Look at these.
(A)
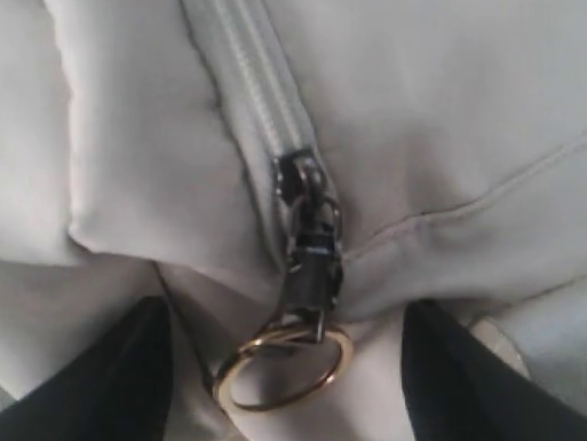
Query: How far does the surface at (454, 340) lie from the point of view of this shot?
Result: 10.0 cm
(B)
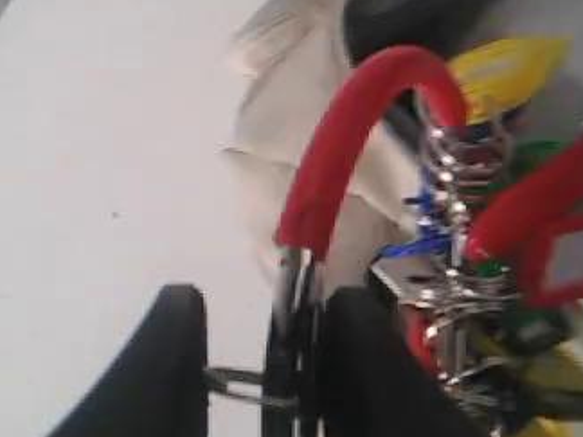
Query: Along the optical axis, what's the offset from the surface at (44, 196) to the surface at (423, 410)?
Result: -52.5 cm
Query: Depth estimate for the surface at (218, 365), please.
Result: 9.5 cm
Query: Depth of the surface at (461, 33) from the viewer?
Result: 37.8 cm
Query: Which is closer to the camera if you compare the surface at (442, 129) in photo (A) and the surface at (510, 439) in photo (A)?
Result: the surface at (510, 439) in photo (A)
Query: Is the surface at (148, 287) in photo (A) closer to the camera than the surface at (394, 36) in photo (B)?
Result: yes
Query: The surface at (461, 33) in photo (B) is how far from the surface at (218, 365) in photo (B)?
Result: 30.9 cm
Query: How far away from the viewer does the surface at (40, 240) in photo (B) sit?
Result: 61.3 cm
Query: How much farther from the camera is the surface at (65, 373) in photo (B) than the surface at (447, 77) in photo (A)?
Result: 49.0 cm
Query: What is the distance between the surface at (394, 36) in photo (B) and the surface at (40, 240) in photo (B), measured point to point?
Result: 34.2 cm
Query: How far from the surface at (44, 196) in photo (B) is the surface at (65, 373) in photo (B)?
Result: 11.9 cm
